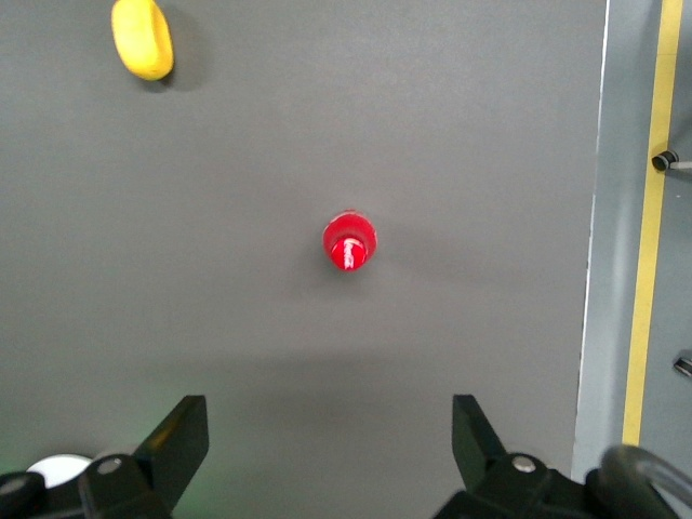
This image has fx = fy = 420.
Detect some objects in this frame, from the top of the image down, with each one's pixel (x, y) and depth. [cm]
yellow plastic lemon: [143, 42], 42.1 cm
red bottle: [349, 239], 32.9 cm

